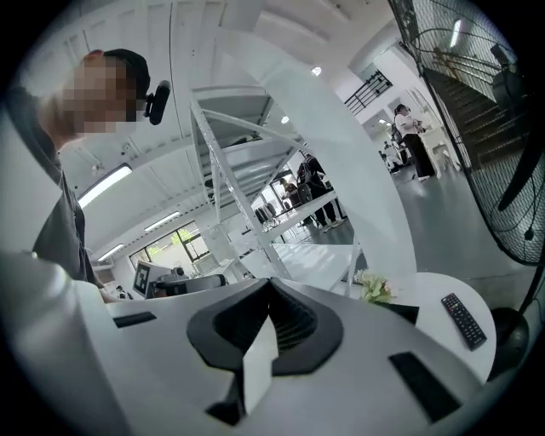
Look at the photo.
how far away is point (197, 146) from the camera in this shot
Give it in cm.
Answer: 84.8 cm
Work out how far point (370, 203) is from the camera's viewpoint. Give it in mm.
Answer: 497 mm
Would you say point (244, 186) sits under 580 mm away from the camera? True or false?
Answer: False
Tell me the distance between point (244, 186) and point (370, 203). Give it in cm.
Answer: 102.2 cm
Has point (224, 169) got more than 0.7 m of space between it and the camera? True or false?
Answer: False
